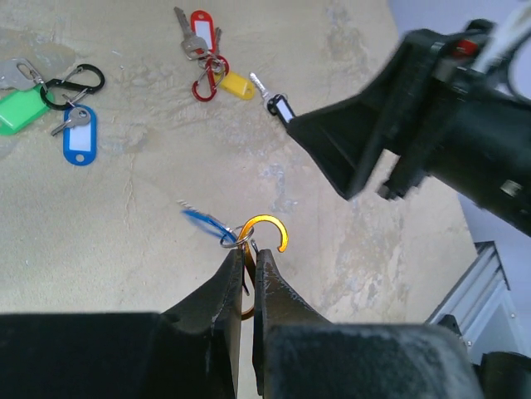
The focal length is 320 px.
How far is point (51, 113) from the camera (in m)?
0.242
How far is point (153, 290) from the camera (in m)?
0.266
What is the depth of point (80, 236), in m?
0.242
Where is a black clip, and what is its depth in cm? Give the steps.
Position in the image: (63, 83)
Endpoints: (45, 102), (101, 72)
Size in pixels = √((101 − 45)² + (102 − 72)²) = 64 px
Real size ≈ 5.0 cm
Distance from the camera = focal length × real size ÷ size in pixels = 320 × 5.0 ÷ 64 = 25.0 cm
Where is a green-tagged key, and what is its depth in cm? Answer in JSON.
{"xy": [21, 107], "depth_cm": 23.0}
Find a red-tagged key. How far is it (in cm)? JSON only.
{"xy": [202, 22], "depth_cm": 32.1}
